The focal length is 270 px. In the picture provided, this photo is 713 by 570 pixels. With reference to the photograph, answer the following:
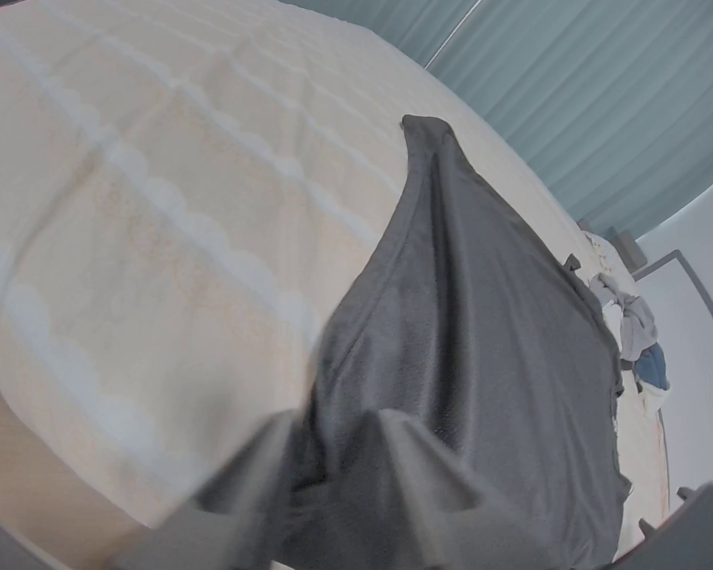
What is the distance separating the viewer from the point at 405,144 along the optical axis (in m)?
0.270

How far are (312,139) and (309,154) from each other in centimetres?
2.2

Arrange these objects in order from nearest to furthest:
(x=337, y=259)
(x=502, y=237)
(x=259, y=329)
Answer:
(x=259, y=329) → (x=337, y=259) → (x=502, y=237)

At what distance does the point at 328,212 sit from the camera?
0.497 ft

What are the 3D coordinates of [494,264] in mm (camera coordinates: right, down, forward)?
(127, -19, 233)

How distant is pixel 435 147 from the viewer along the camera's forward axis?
0.299 metres

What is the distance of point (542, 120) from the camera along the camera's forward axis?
1.146 meters

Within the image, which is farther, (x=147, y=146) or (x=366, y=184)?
(x=366, y=184)

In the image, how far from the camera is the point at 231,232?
113 mm

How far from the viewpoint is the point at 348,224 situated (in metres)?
0.156

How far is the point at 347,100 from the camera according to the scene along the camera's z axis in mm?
259

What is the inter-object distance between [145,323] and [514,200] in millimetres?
529

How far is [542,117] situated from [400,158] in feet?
5.018

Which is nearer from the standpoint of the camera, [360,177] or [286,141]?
[286,141]

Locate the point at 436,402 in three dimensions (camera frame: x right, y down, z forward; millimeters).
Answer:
(41, 59, 127)

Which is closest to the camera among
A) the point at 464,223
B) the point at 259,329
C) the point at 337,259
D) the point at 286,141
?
the point at 259,329

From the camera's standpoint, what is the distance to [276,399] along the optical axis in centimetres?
9.0

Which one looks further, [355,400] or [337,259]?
[337,259]

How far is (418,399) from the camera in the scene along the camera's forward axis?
0.396 feet

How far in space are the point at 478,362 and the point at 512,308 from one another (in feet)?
0.295

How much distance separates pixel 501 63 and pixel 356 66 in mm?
1277

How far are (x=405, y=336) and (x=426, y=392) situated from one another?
0.030 meters

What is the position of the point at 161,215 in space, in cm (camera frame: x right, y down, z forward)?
(-8.4, -3.0, 9.7)
